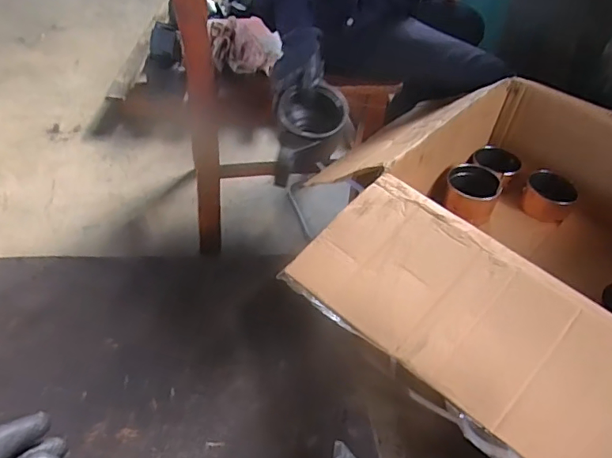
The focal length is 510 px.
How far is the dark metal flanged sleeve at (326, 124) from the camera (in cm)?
86.5
